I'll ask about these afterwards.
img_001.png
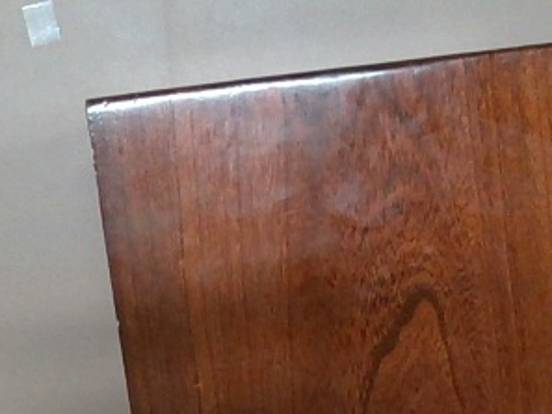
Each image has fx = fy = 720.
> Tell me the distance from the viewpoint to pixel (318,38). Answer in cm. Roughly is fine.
57 cm.
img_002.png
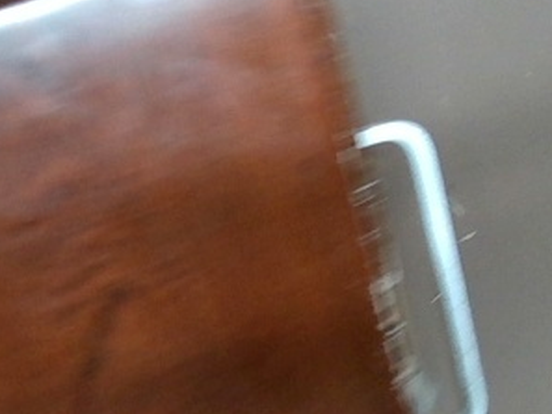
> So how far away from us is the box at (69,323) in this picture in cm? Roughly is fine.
28 cm.
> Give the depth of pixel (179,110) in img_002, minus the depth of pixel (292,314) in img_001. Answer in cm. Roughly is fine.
-10 cm.
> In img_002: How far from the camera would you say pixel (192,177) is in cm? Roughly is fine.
27 cm.
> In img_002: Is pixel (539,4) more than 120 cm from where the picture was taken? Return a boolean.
False
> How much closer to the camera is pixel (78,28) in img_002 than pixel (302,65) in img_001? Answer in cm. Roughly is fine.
31 cm.
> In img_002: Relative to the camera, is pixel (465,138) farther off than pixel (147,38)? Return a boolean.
True
